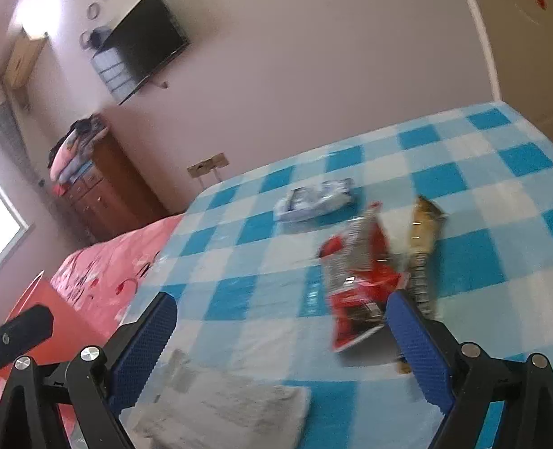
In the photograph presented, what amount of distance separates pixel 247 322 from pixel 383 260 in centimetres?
13.3

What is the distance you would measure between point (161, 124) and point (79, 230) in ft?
5.348

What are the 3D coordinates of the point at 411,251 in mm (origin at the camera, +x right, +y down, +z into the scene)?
(99, 20, 186)

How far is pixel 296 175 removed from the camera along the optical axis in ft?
1.353

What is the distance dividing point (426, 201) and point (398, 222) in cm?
4.0

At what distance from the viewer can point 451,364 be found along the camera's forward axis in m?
0.061

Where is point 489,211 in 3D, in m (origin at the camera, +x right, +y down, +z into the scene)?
(0.189, -0.011, 0.191)

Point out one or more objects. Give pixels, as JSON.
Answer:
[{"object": "air conditioner", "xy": [24, 55]}]

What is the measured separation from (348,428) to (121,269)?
0.838m

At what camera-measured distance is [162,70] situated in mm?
1378

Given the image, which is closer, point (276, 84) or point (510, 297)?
point (510, 297)

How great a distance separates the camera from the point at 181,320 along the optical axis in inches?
11.40

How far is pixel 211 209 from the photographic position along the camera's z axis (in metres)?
0.475

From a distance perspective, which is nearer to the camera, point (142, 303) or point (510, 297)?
point (510, 297)

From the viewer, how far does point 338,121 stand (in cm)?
136.1

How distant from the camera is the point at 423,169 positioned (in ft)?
0.919

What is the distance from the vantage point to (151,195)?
2115 millimetres

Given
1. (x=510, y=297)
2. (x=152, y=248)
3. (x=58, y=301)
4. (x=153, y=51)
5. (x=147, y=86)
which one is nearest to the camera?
(x=510, y=297)
